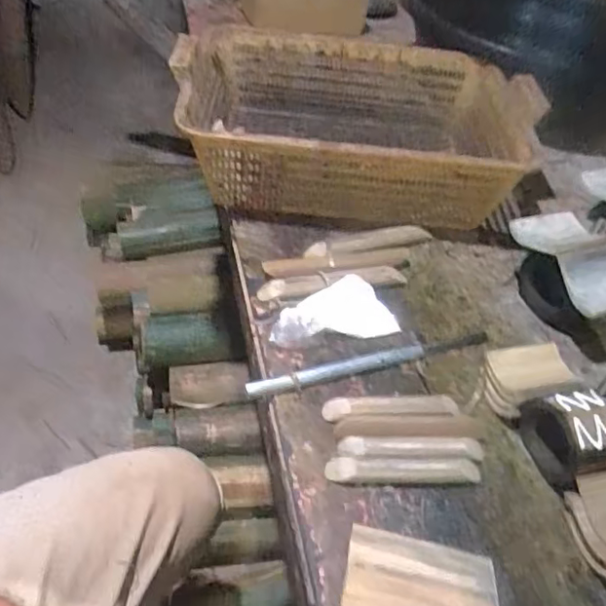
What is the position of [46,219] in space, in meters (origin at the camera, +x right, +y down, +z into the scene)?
(-0.707, -0.229, 1.614)

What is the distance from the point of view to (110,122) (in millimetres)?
1537

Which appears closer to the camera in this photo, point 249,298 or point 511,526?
point 511,526

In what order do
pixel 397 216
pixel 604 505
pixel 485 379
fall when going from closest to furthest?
pixel 604 505 → pixel 485 379 → pixel 397 216

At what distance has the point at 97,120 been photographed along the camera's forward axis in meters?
1.571

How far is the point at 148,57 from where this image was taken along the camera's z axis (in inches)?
52.01

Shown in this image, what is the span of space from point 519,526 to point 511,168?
351 mm

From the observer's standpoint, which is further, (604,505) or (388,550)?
(604,505)

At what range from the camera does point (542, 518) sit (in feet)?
1.461

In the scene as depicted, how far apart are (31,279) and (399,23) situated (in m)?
0.991

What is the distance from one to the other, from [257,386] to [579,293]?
30.6 centimetres

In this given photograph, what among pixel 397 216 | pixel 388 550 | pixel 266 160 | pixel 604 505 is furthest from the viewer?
pixel 397 216

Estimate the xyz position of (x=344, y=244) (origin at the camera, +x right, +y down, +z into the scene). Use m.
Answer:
(0.043, -0.062, 0.615)

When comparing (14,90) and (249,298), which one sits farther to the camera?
(14,90)

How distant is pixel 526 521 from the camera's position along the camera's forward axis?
441 millimetres

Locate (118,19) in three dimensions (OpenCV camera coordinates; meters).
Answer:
(-0.413, -0.633, 1.311)

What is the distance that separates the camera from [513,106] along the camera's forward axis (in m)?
0.714

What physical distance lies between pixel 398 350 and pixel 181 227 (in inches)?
41.91

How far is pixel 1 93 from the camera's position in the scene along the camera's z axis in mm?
1580

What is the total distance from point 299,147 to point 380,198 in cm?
11.6

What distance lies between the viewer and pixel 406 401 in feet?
1.589

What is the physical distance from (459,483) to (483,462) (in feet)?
0.106

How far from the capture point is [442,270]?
63.1 cm
